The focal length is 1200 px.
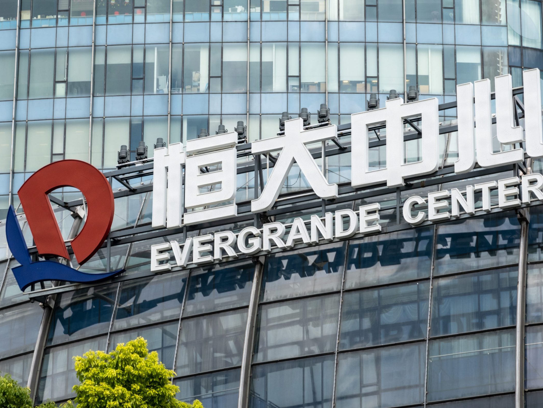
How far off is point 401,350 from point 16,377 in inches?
625

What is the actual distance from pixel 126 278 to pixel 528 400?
1646 cm

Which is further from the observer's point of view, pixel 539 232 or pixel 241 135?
pixel 241 135

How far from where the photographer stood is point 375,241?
1750 inches

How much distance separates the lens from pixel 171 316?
4561 cm

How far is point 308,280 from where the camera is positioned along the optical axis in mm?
44384

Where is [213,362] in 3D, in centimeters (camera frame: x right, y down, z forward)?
(-211, 578, 4379)

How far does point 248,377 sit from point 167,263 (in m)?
6.34

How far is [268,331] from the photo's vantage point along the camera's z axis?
1717 inches

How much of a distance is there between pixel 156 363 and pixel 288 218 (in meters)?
10.7

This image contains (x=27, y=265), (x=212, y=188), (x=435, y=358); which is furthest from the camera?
(x=212, y=188)

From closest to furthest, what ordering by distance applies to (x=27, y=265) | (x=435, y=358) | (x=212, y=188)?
(x=435, y=358) < (x=27, y=265) < (x=212, y=188)

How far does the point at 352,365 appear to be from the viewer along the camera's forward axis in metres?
41.9

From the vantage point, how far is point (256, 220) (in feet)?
149

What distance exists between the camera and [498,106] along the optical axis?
4322cm

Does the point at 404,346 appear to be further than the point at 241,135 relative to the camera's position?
No

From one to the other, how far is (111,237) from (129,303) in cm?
285

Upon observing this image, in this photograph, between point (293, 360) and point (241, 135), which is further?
point (241, 135)

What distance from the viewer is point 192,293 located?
4591cm

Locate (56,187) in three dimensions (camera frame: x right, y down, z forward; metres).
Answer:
(-8.79, -0.69, 49.11)

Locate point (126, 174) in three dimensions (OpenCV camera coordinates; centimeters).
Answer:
(-650, -131, 5368)

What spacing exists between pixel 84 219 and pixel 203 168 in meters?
5.67

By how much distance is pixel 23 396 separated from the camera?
4055cm
